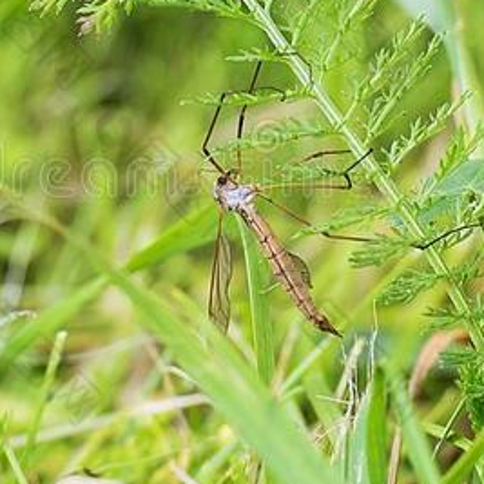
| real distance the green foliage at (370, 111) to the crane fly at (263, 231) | 20 mm |
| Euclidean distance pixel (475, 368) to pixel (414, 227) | 14 mm |
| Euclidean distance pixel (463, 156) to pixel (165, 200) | 125 mm |
